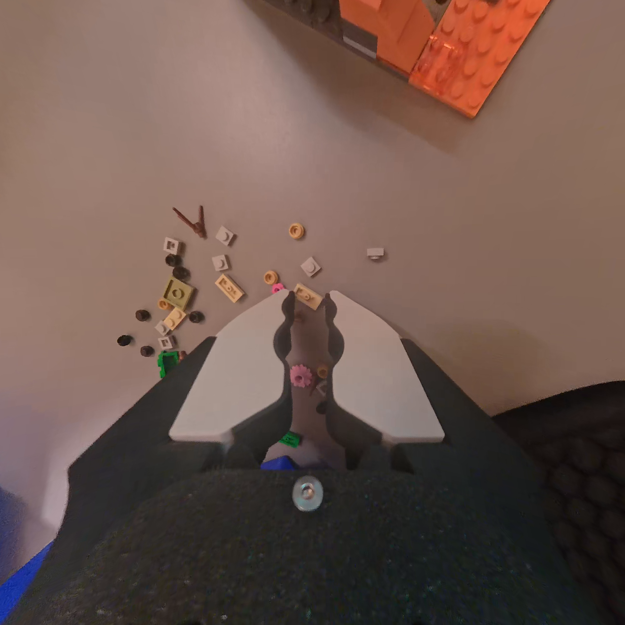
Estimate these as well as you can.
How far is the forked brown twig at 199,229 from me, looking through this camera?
Somewhere near 5.7 in.
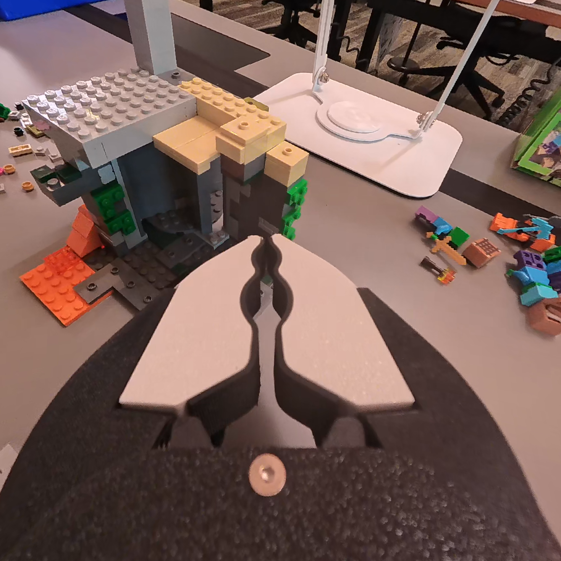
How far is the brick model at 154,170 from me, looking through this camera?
Somewhere near 7.2 in.
